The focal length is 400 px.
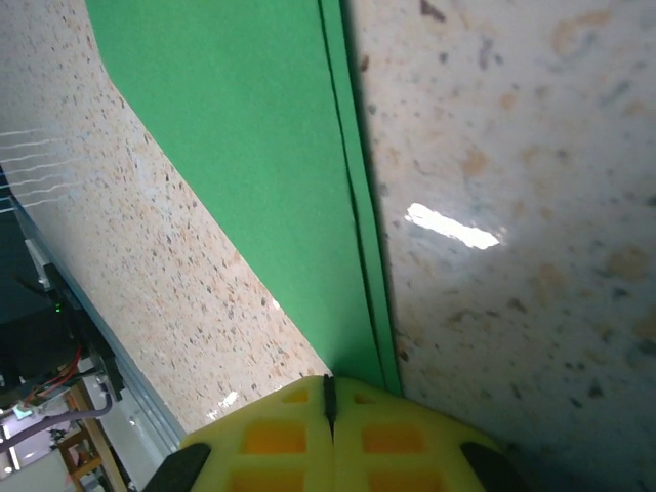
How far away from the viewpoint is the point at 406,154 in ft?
0.19

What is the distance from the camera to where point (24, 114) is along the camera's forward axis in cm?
27.4

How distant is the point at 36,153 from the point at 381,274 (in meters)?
0.33

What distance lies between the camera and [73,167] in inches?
8.65

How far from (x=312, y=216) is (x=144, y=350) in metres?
0.22

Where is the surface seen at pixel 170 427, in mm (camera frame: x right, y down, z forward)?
(-112, 125, 280)

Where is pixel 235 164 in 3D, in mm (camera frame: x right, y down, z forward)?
(-21, -19, 90)

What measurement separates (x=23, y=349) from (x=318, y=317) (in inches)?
16.38

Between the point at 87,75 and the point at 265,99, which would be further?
the point at 87,75

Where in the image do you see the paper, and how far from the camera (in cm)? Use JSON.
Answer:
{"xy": [256, 154], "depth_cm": 8.2}

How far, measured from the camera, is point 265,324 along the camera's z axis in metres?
0.11

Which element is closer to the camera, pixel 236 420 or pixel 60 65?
pixel 236 420

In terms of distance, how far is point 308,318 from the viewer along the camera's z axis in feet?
0.30

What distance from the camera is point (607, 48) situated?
0.04m

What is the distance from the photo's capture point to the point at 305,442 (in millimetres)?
65

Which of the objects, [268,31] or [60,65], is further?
[60,65]

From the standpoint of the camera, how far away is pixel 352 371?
0.09 meters

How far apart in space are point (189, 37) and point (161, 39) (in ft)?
0.05
